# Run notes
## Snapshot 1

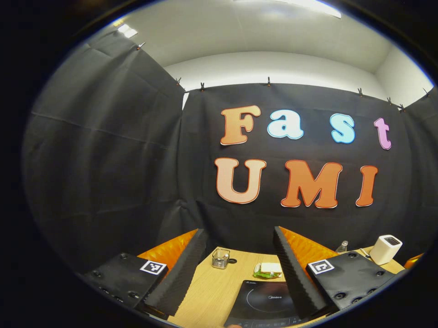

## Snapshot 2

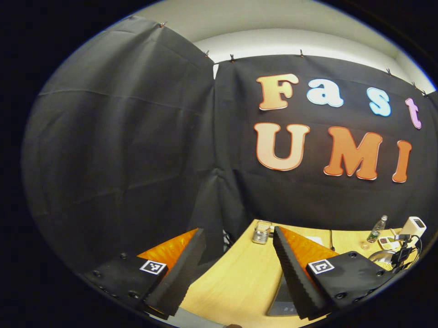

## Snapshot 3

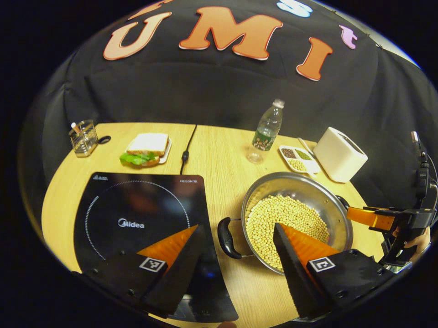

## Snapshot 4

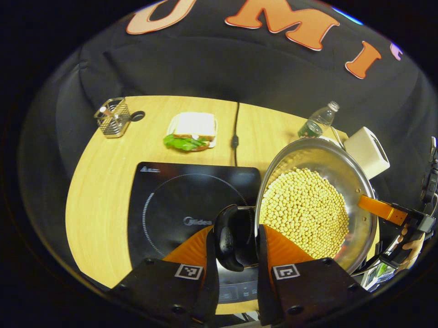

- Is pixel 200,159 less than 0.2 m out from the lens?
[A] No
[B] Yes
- [A]
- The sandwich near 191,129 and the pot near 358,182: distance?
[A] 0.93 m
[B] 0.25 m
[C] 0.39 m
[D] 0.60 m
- [C]
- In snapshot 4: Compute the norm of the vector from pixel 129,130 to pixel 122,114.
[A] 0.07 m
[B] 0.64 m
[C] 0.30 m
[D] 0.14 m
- [A]
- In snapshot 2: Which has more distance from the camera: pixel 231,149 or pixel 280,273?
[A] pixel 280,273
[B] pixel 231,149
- [B]
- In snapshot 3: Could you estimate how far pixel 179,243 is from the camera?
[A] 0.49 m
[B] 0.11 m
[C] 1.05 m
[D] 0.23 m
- [B]
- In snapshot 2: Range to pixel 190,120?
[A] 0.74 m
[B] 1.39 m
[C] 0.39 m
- [A]
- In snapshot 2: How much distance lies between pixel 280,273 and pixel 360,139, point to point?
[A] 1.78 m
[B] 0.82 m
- [B]
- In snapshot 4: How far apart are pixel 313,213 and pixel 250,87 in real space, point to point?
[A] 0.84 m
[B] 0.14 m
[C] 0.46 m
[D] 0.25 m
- [C]
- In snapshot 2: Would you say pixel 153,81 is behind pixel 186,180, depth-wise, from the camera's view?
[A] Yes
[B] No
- [B]
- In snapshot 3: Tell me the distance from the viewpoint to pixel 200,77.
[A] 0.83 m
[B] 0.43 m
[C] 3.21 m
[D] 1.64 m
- [B]
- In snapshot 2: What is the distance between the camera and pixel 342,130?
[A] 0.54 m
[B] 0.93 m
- [A]
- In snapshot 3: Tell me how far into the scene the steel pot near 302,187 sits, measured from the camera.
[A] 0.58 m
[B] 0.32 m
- [B]
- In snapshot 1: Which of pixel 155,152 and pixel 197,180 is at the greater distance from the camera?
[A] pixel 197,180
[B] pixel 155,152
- [A]
